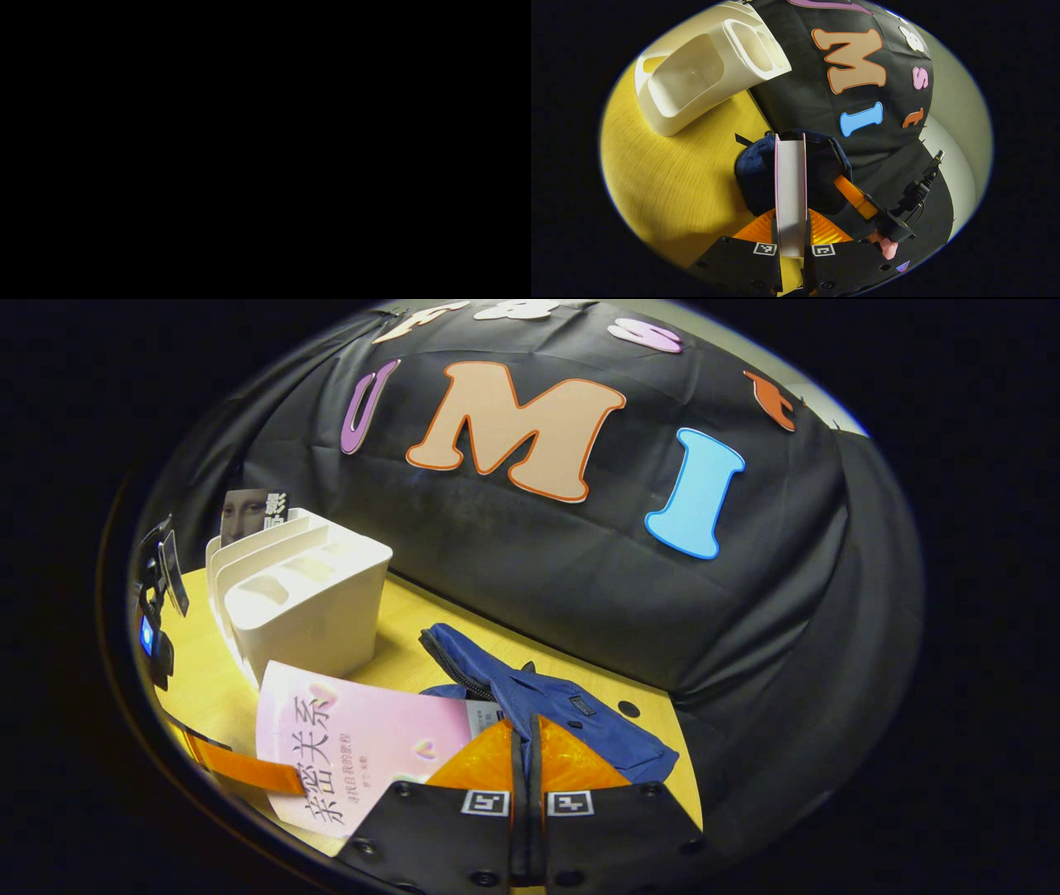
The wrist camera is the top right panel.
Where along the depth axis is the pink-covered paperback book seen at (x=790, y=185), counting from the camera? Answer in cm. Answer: 12.3cm
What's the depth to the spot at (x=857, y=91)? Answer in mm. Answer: 492mm
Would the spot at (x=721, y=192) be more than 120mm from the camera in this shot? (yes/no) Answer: Yes
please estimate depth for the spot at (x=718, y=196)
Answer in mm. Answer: 178mm
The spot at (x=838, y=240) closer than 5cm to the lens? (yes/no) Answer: No
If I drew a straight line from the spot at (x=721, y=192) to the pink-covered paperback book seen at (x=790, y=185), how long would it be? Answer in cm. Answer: 14.2cm
